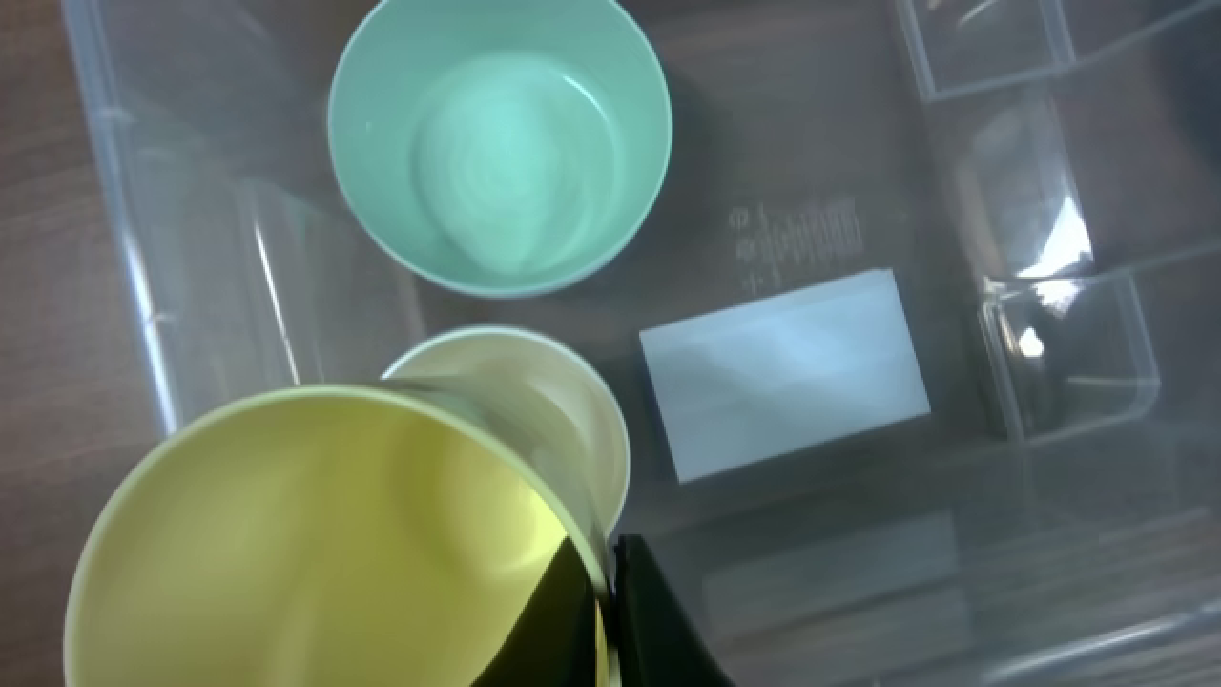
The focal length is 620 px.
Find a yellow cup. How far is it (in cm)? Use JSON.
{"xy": [325, 541], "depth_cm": 13.1}
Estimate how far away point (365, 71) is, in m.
0.22
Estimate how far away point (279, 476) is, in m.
0.12
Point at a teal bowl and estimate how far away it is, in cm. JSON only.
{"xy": [498, 117], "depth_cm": 26.1}
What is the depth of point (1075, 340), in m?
0.29
